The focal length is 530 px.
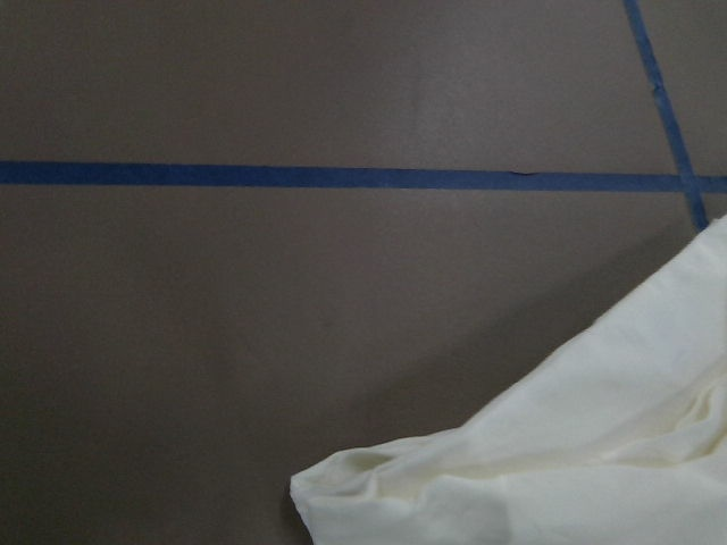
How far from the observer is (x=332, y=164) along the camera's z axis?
9.44 inches

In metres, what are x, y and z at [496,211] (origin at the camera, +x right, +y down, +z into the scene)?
(0.063, -0.030, 0.249)

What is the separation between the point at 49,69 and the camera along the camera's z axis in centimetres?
22.6

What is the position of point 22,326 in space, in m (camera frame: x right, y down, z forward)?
(-0.125, 0.019, 0.192)

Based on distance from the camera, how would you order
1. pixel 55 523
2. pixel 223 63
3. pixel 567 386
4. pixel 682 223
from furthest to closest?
pixel 682 223 → pixel 223 63 → pixel 567 386 → pixel 55 523

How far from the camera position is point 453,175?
251 mm

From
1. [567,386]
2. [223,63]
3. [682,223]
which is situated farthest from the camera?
[682,223]

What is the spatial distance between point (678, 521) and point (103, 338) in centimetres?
22.1

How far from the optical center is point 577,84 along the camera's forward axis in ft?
0.93

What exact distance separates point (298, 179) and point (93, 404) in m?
0.12

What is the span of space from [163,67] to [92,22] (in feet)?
0.12

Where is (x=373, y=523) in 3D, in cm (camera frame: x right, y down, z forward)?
(0.3, 8.5, 18.1)

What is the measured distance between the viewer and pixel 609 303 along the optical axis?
0.25 m

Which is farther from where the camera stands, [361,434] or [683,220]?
[683,220]

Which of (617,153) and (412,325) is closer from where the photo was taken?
(412,325)

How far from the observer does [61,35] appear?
0.23m

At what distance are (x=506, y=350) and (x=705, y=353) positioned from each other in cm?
8.3

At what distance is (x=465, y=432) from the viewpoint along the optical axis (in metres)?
0.19

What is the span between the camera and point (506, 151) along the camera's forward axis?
0.26 metres

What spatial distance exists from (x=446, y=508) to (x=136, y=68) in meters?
0.22

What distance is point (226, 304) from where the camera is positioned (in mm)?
210

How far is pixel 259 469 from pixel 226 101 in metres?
0.16
